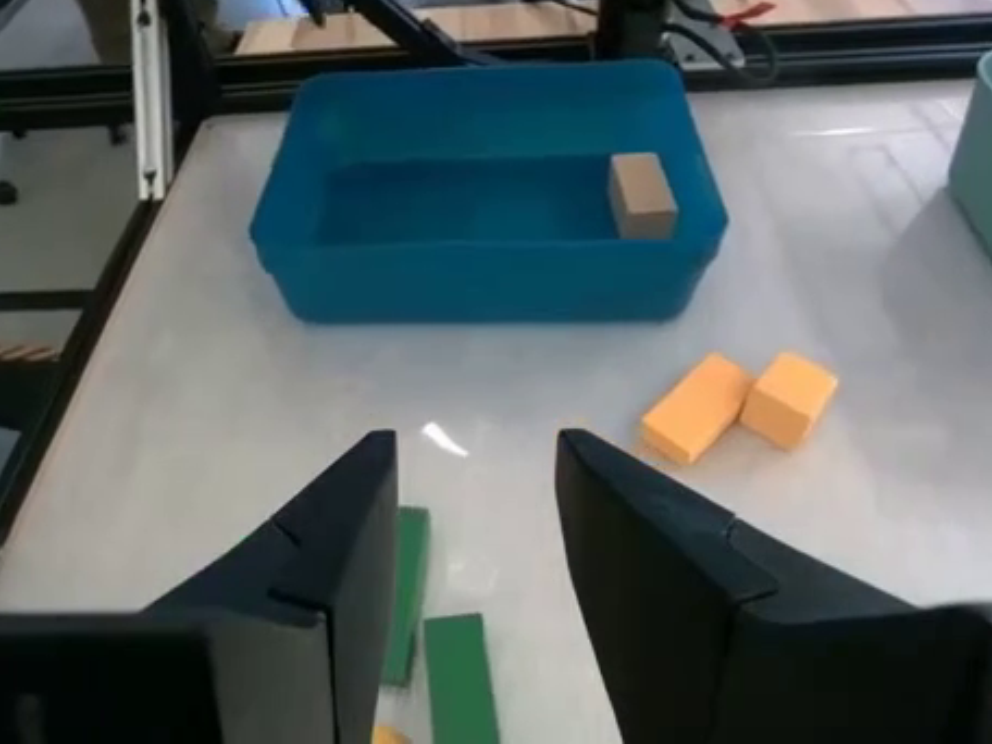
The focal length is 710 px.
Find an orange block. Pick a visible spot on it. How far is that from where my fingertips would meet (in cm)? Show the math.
Where the fingertips would meet: at (497, 466), depth: about 10.9 cm
Orange block: at (684, 425), depth: about 34.0 cm
Ahead = object depth - fingertip depth = 34.0 - 10.9 = 23.1 cm
Right of the fingertips: about 11.2 cm
Down from the fingertips: about 2.0 cm
Distance = sqrt(ahead^2 + right^2 + down^2) = sqrt(23.1^2 + 11.2^2 + 2.0^2) = 25.7 cm
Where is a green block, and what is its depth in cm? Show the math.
Position in the image: (453, 638)
Edges: (430, 684), (490, 677)
Apparent size = sqrt((490 - 430)^2 + (684 - 677)^2) = 60 px
True size: about 2.4 cm
Distance = focal length * true size / apparent size = 710 * 2.4 / 60 = 28.4 cm
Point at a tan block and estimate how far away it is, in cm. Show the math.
Position in the image: (640, 192)
Edges: (610, 195), (673, 195)
Apparent size = 673 - 610 = 63 px
True size: about 3.8 cm
Distance = focal length * true size / apparent size = 710 * 3.8 / 63 = 42.8 cm
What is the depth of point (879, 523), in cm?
31.4
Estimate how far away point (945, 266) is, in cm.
41.1
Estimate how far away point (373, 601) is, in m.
0.079
